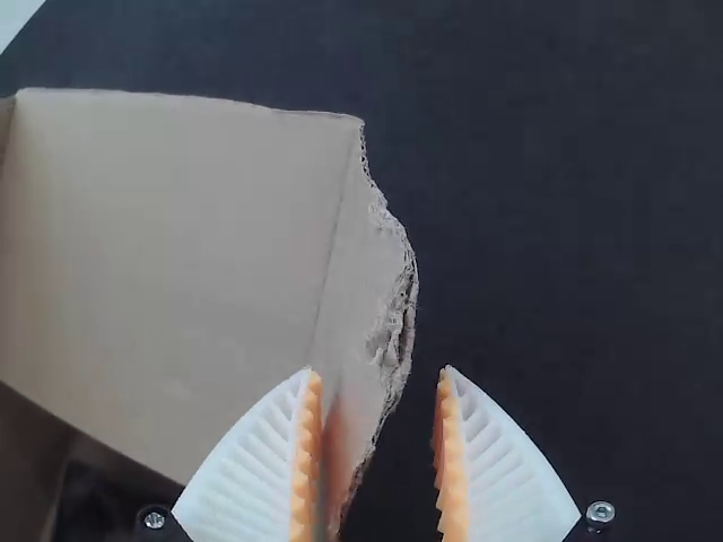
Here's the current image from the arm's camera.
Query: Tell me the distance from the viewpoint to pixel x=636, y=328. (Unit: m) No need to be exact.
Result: ~0.28 metres
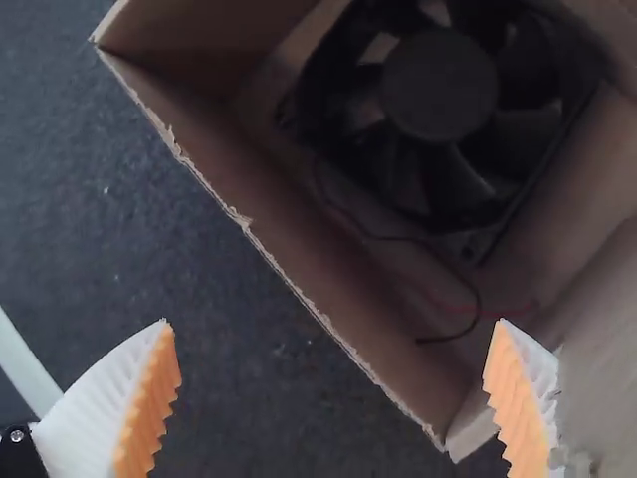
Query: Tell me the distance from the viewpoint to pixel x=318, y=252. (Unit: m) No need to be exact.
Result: ~0.17 metres
